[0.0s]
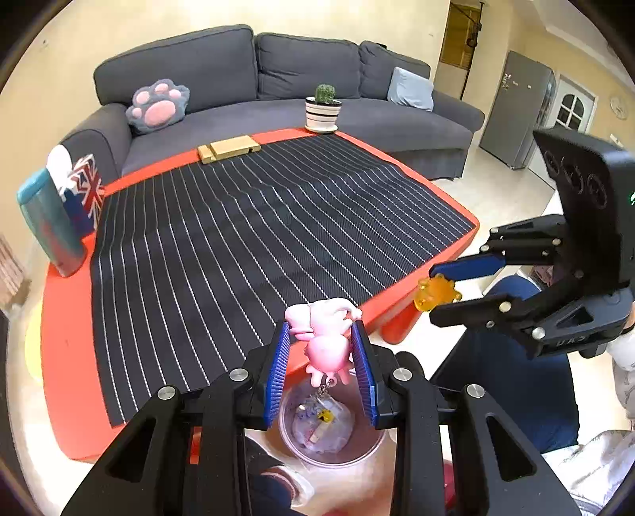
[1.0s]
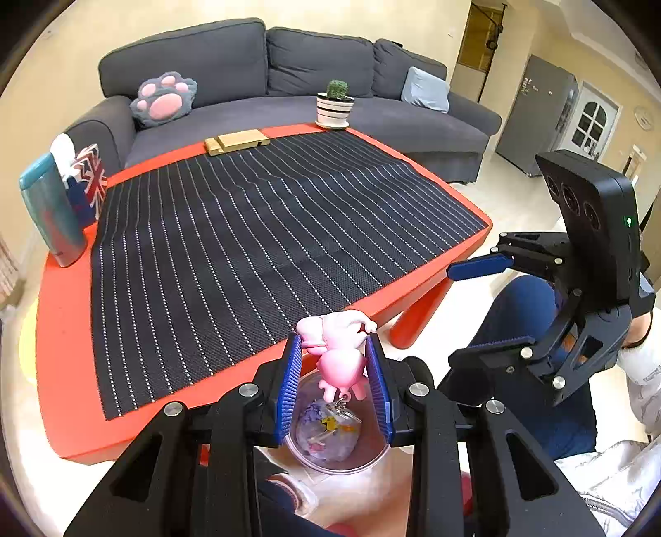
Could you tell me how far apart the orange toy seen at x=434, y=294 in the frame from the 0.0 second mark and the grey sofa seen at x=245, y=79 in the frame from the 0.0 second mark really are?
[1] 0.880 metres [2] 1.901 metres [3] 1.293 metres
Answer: 3
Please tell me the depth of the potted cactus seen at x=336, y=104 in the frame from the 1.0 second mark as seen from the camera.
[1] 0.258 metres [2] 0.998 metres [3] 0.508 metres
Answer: 3
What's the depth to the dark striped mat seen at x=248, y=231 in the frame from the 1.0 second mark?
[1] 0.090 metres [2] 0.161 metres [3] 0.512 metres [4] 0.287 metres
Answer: 4
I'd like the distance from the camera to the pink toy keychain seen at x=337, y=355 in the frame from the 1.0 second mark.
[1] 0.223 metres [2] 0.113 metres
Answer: 2
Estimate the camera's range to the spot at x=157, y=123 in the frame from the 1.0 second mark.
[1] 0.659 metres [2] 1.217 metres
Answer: 1
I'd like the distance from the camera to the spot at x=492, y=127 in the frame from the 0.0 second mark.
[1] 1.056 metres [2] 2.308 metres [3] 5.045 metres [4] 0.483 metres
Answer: 2
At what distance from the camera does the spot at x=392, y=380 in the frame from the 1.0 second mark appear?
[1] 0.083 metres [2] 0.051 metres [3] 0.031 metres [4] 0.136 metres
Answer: 1
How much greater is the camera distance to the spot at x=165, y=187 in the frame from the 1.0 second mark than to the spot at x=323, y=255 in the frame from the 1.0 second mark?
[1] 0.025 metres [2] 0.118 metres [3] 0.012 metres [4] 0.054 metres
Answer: 4
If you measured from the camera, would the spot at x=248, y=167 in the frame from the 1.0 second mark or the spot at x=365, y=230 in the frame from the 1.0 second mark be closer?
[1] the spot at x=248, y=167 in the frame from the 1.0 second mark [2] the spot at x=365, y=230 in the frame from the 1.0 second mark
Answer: 2
